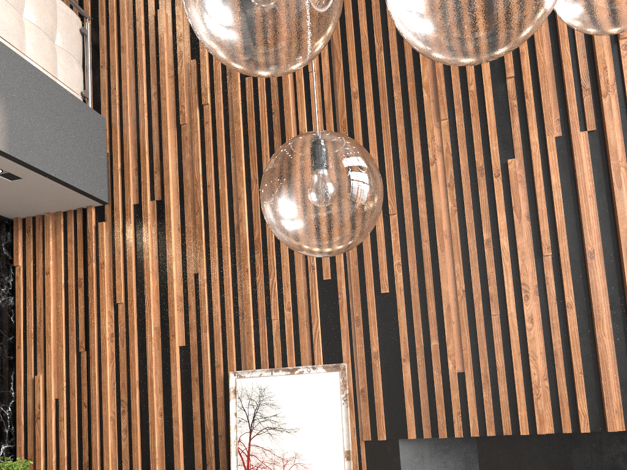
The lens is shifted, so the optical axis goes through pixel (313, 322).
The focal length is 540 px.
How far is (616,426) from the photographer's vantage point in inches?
108

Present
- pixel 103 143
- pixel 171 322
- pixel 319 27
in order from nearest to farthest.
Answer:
pixel 319 27
pixel 171 322
pixel 103 143

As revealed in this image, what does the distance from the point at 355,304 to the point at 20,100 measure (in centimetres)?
216

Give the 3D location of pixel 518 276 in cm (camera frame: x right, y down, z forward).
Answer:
(113, -25, 295)

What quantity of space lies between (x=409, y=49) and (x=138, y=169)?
6.22ft

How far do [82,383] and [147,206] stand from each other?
1.25 m

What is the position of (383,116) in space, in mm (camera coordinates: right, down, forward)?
(416, -1222, 3182)

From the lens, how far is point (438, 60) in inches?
29.4

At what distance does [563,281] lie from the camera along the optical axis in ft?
9.43

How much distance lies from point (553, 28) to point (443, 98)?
71 centimetres

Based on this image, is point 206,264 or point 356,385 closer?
point 356,385

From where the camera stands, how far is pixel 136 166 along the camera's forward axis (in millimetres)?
3611

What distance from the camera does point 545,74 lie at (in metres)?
2.98

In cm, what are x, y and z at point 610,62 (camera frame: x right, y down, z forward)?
(162, -142, 292)

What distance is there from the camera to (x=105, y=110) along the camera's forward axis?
3.68 meters

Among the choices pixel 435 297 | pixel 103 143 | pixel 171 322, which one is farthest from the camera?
pixel 103 143

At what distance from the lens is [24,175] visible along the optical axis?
122 inches

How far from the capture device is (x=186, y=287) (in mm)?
3441

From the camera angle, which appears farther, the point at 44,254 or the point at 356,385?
the point at 44,254

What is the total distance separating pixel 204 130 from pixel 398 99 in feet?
4.16

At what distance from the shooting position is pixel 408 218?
10.2 ft

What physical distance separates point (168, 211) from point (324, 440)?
5.80ft

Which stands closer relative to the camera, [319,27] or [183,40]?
[319,27]
